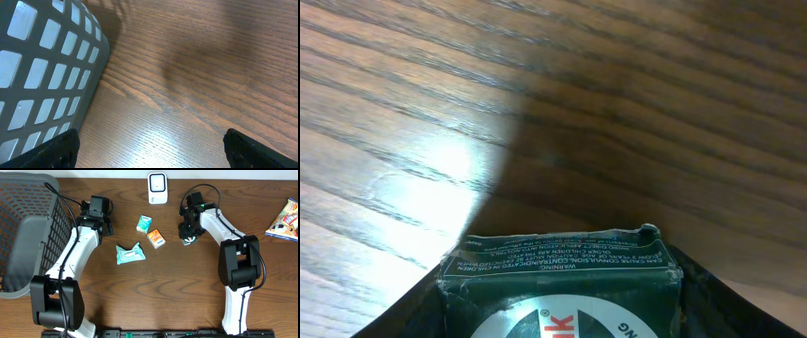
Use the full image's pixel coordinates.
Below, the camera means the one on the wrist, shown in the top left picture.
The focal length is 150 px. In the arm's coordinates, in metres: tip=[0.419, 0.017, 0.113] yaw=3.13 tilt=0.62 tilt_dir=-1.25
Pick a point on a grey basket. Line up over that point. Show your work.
Grey basket: at (42, 84)
Where the gripper would land: (168, 119)
Gap right in the picture ≈ -0.091 m
Gap up in the picture ≈ 0.037 m
Picture right, in the arm's axes = (cos(yaw), sin(yaw)) = (cos(3.13), sin(3.13)) = (-1.000, 0.012)
Picture up, in the arm's axes = (-sin(yaw), cos(yaw)) = (-0.012, -1.000)
Move = gap right × picture right + gap up × picture up = -0.091 × (-1.000, 0.012) + 0.037 × (-0.012, -1.000) = (0.091, -0.038) m
Target = tip + move = (0.419, 0.017) + (0.091, -0.038) = (0.510, -0.021) m
Length of the move = √(0.091² + (-0.038)²) = 0.099 m
Lined up to begin with (within 0.02 m)? 0.099 ≥ 0.02, so no
